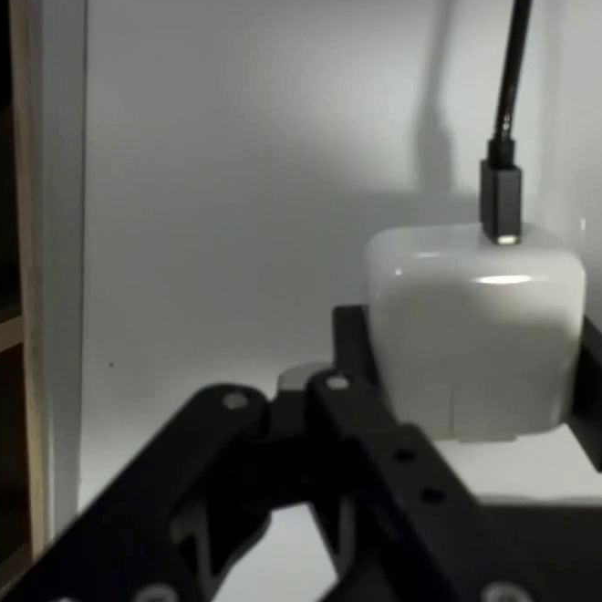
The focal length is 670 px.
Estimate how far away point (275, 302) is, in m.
0.212
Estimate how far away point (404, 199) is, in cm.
18.7
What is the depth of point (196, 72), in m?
0.198
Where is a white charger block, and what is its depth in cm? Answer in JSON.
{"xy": [477, 310], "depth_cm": 14.5}
